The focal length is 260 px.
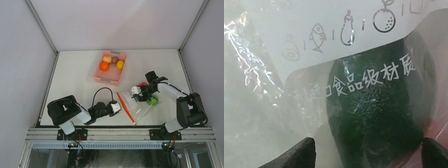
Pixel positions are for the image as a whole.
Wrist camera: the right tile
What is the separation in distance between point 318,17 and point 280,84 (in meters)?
0.077

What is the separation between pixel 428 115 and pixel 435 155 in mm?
28

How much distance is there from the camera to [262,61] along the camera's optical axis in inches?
6.76

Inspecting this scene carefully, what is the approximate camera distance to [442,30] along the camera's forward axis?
0.170m

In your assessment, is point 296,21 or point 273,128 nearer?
point 296,21

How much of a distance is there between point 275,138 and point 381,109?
0.093m

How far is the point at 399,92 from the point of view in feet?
0.386

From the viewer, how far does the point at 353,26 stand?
106 millimetres

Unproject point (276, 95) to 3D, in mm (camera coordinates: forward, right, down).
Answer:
(177, -38, 8)

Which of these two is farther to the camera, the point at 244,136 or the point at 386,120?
the point at 244,136

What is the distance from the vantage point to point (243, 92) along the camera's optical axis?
17.6cm

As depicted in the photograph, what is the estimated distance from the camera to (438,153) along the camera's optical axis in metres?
0.110

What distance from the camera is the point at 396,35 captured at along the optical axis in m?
0.106

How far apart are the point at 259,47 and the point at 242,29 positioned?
0.044ft

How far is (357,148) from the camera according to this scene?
12.9 cm

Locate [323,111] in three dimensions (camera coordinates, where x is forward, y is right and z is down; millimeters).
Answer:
(178, -8, 19)
